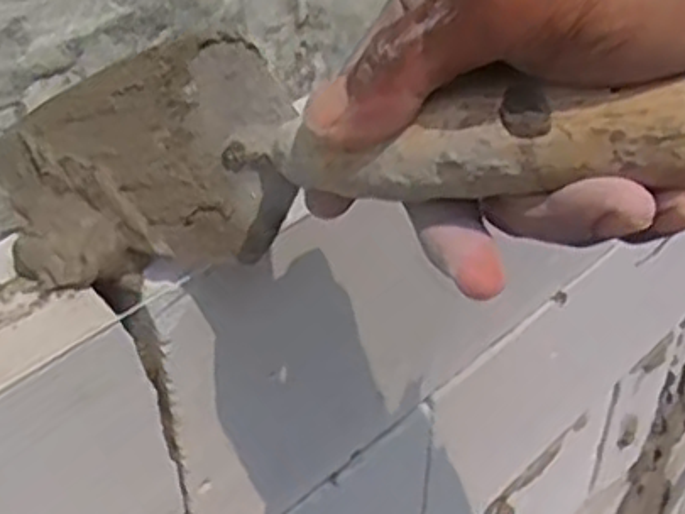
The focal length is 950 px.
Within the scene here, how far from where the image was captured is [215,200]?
35.3cm

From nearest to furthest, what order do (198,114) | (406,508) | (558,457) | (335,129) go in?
(335,129) < (198,114) < (406,508) < (558,457)

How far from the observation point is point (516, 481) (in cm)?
78.6

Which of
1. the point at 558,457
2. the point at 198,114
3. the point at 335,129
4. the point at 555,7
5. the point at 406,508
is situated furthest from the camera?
the point at 558,457

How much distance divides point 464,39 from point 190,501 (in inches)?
11.66

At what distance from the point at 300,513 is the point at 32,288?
23.7 cm

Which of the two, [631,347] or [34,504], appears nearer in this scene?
[34,504]

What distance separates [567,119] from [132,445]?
0.244 meters

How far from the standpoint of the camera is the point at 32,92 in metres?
0.410

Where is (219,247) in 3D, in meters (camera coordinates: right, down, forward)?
(-0.047, -0.004, 0.358)

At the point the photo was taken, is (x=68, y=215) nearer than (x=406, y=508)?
Yes

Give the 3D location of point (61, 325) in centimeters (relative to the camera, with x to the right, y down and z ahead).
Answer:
(-10.4, 2.5, 35.1)

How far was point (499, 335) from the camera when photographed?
615 mm

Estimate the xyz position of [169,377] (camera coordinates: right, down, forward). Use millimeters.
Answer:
(-73, 51, 399)

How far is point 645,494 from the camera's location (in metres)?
1.188

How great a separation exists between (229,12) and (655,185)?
0.288 m

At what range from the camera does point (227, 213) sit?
353mm

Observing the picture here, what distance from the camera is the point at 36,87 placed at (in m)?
0.410

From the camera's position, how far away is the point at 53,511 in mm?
382

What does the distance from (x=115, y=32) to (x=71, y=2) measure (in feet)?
0.087

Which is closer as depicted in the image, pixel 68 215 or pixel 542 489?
pixel 68 215

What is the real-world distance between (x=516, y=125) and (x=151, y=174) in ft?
0.539

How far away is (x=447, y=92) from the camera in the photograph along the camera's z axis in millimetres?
255
